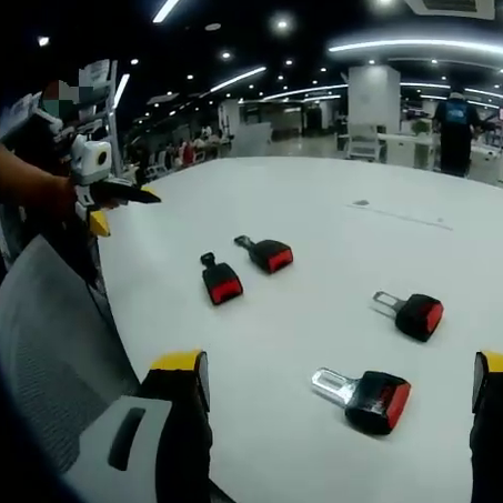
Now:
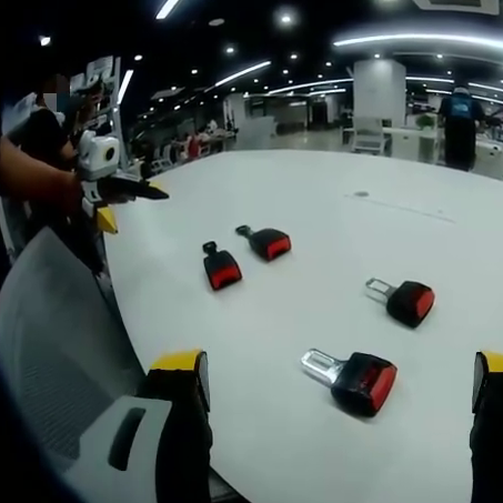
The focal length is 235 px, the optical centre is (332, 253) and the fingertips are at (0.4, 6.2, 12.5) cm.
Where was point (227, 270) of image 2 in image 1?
[227, 284]
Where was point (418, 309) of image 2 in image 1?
[427, 322]
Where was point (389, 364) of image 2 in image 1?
[403, 382]
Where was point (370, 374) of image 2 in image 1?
[385, 393]
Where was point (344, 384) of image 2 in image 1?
[358, 403]
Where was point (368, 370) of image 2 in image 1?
[382, 389]
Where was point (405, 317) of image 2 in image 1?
[415, 330]
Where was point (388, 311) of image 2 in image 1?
[396, 325]
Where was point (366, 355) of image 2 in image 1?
[380, 373]
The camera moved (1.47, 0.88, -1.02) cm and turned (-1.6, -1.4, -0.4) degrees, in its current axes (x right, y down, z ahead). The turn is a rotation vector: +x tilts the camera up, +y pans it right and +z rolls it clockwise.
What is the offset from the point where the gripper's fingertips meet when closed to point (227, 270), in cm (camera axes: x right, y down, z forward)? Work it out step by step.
Same point in image 1: (227, 284)
Lens distortion: small
Without the rotation = (227, 284) rotated by (1.6, 1.4, 0.4) degrees = (234, 276)
Disparity in x = 234 - 227 = 7 px, too small to triangulate
Depth by eye ~ 32.5 cm
Right of the camera ~ -15.6 cm
Down from the camera ~ 2.5 cm
Offset = (right, down, depth) - fingertips = (-15.6, 2.5, 32.5) - (0.4, 6.2, 12.5) = (-16.0, -3.7, 20.0) cm
Would closing now pinch that exact spot? no
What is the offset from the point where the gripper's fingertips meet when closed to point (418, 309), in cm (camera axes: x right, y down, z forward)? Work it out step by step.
Same point in image 1: (427, 322)
Lens distortion: too large to triangulate
Depth by eye ~ 25.9 cm
Right of the camera ~ 10.1 cm
Down from the camera ~ 6.5 cm
Offset = (right, down, depth) - fingertips = (10.1, 6.5, 25.9) - (0.4, 6.2, 12.5) = (9.7, 0.3, 13.4) cm
Would closing now pinch that exact spot? no
